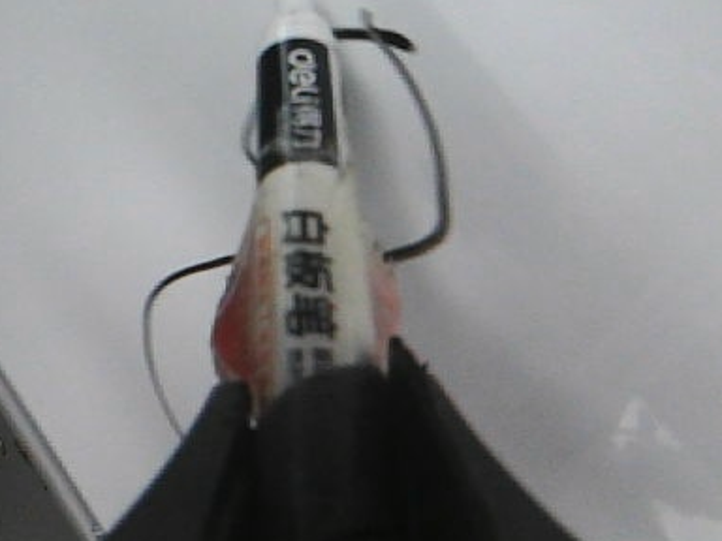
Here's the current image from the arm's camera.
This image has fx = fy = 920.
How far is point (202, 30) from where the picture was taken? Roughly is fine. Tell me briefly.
Around 23cm.
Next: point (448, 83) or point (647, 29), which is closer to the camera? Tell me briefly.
That would be point (647, 29).
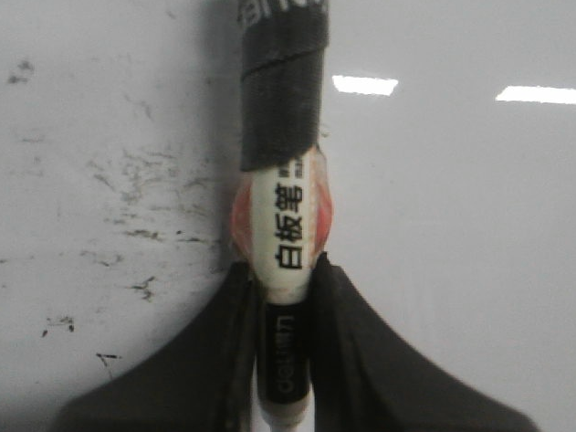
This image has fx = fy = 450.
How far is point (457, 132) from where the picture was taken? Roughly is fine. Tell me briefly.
Around 13cm.
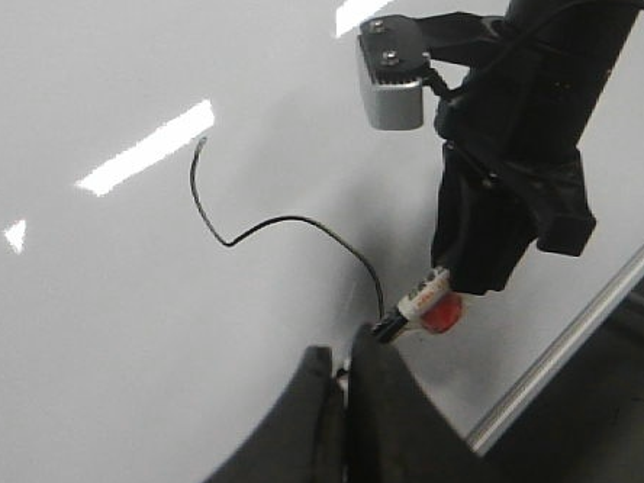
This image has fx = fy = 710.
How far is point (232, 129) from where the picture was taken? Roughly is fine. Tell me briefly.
Around 41cm.
